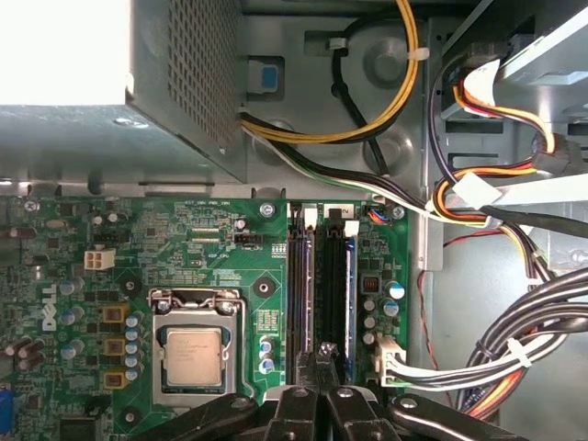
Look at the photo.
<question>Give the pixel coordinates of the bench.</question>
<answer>I can't see the bench here.</answer>
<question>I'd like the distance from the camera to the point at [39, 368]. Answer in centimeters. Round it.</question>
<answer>Looks like 20 cm.</answer>
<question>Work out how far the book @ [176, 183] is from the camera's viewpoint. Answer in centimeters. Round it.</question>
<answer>I don't see the book anywhere in the frame.</answer>
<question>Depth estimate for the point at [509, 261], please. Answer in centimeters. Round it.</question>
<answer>Looks like 22 cm.</answer>
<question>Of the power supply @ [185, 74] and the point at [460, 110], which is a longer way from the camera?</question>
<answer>The farther one is the point at [460, 110].</answer>
